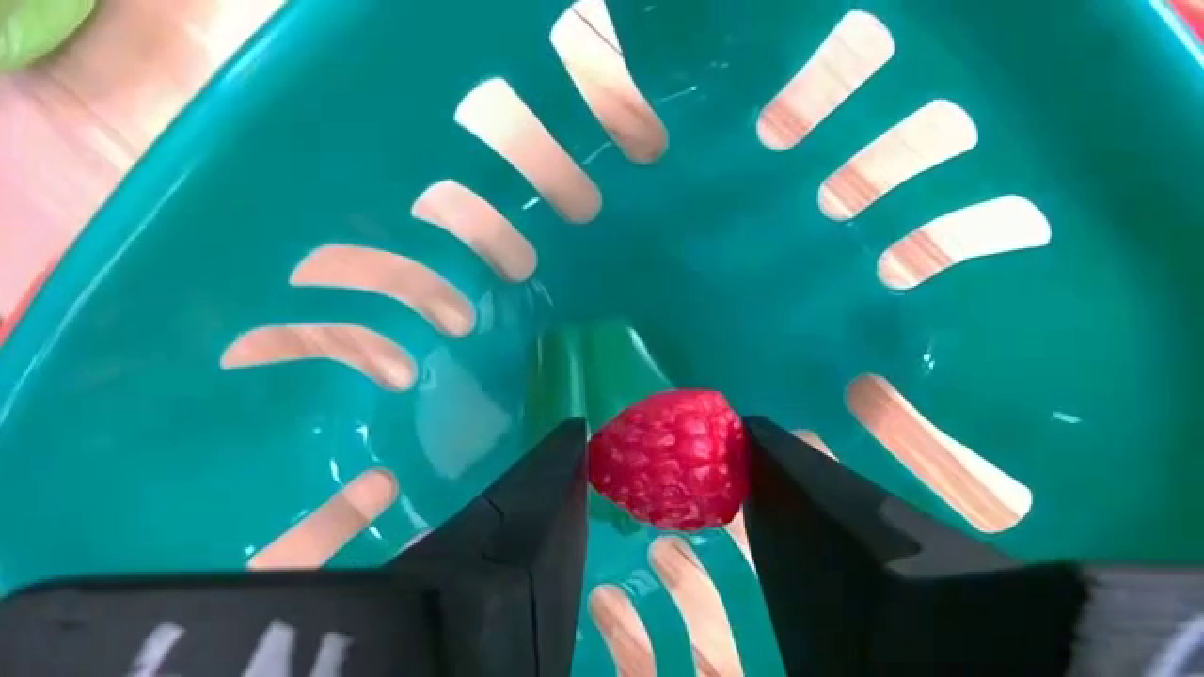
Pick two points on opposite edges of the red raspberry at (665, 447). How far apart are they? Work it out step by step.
Real span ≈ 2.2 cm
Edges: (663, 394), (670, 528)
Span in the image = √((670 - 663)² + (528 - 394)²) = 134 px
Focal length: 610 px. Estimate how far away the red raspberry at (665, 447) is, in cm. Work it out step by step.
Distance from the camera = focal length · real span / span in the image = 610 · 2.2 / 134 = 10.0 cm
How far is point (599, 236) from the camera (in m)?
0.18
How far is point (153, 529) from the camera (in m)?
0.13
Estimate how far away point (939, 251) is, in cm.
17.0
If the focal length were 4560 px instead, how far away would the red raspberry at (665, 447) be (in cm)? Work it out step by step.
Distance from the camera = focal length · real span / span in the image = 4560 · 2.2 / 134 = 74.9 cm
